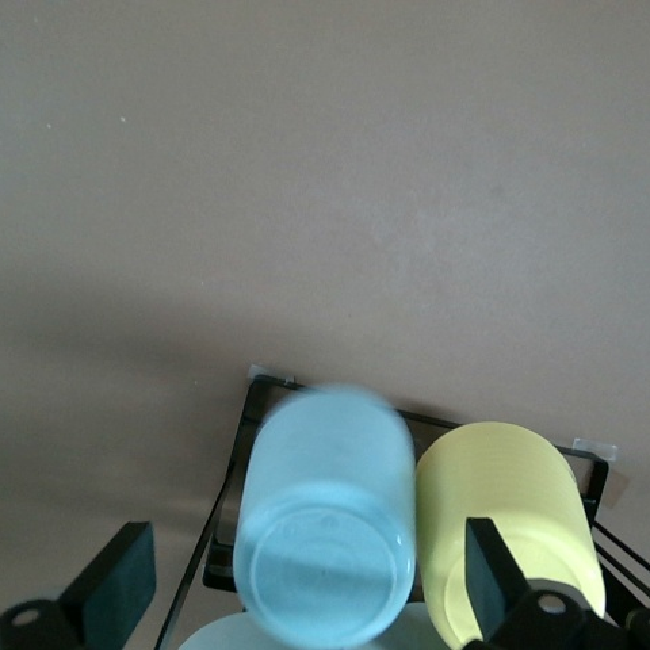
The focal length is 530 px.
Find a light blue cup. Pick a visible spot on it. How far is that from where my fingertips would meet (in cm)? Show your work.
Where the fingertips would meet: at (312, 529), depth ≈ 16.4 cm
Light blue cup: at (324, 554), depth ≈ 17.3 cm
Ahead = object depth - fingertip depth = 17.3 - 16.4 = 0.9 cm
Right of the fingertips ≈ 0.3 cm
Down from the fingertips ≈ 1.2 cm
Straight-line distance = sqrt(ahead^2 + right^2 + down^2) = sqrt(0.9^2 + 0.3^2 + 1.2^2) = 1.5 cm
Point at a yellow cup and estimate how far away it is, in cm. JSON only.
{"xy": [493, 470], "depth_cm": 19.4}
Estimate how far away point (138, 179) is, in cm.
29.6
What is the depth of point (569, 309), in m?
0.325
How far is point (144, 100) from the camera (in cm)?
29.2
